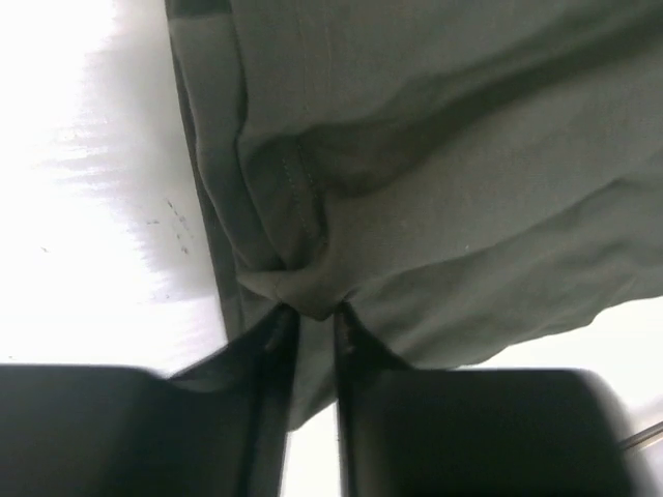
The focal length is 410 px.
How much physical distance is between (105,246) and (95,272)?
0.010 m

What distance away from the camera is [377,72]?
122 mm

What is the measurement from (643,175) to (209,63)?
197mm

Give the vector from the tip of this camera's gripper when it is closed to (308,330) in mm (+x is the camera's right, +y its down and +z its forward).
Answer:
(-3, 15, 16)

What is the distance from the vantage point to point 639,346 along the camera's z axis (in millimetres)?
301

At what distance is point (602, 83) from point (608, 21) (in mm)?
21

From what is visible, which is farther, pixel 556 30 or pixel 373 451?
pixel 556 30

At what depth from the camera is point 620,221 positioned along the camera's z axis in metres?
0.200

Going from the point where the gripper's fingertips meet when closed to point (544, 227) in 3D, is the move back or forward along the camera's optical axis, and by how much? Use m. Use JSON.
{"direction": "forward", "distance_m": 0.033}

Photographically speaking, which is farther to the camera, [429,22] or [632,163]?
[632,163]

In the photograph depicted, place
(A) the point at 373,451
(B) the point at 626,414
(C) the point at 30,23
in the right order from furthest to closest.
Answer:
1. (B) the point at 626,414
2. (C) the point at 30,23
3. (A) the point at 373,451

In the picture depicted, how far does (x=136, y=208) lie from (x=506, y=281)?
160mm

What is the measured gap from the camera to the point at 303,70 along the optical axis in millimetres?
115

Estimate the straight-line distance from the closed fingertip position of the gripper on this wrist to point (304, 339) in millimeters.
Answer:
27

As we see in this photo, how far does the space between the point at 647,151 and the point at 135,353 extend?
0.215m

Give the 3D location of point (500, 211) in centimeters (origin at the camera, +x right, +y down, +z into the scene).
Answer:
(6.2, -1.5, 14.7)

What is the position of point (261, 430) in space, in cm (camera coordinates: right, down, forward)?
(-1.2, 3.1, 7.1)

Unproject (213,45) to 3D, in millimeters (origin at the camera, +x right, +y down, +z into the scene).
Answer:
(-31, -55, 107)

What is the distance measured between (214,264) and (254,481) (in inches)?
3.31

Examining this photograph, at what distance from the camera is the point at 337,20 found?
111 millimetres

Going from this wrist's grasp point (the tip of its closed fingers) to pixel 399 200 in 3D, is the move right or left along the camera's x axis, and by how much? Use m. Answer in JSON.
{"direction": "right", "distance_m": 0.029}

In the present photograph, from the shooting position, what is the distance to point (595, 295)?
22.2 cm

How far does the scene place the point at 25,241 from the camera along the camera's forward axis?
11.8 centimetres

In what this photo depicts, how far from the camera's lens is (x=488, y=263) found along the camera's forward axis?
0.589ft

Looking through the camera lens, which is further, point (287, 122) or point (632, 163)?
point (632, 163)

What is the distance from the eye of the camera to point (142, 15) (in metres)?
0.102

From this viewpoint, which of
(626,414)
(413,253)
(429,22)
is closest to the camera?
(429,22)
